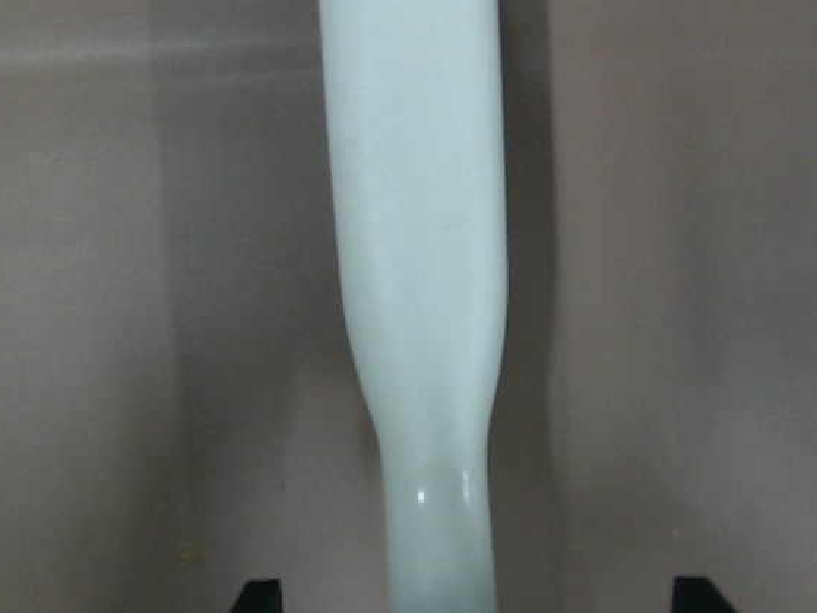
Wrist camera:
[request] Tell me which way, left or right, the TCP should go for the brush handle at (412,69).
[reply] left
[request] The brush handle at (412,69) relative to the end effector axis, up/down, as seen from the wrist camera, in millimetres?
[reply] 120 up
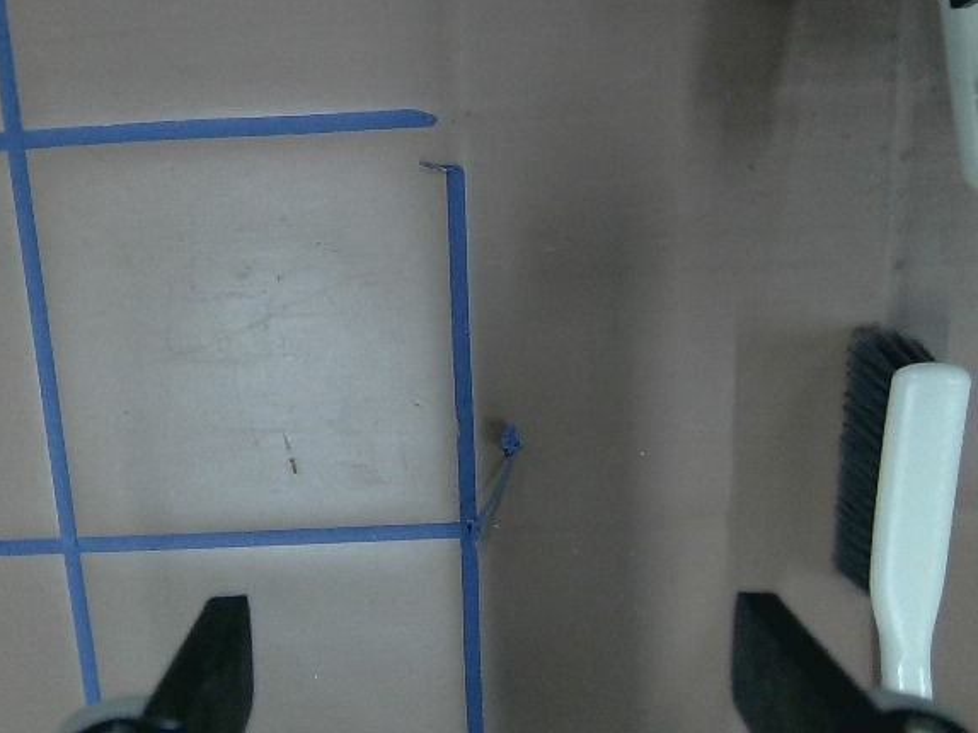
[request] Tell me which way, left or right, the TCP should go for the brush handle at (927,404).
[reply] right
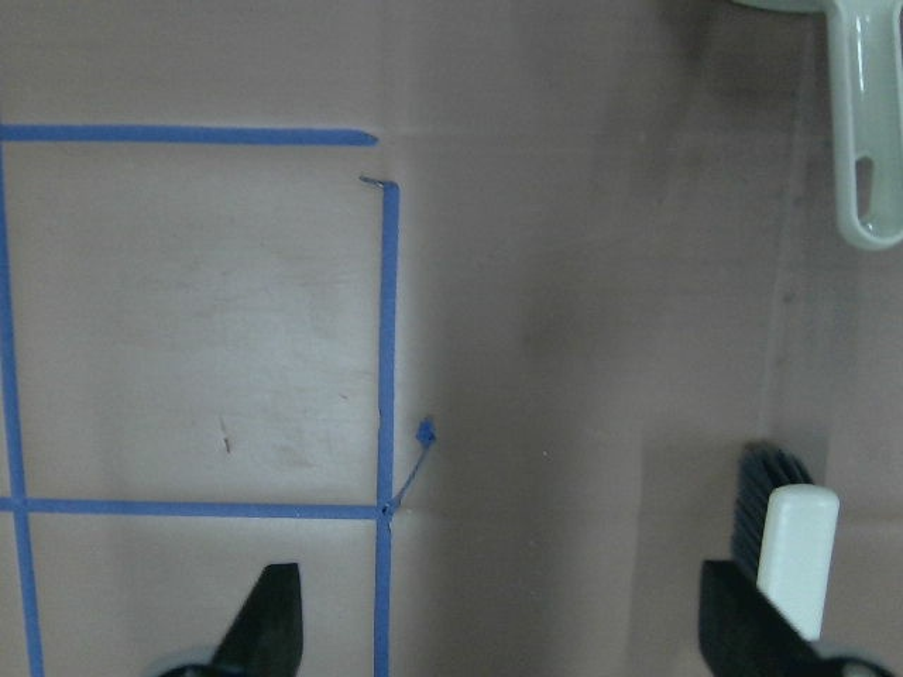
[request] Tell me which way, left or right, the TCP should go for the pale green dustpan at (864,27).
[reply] right
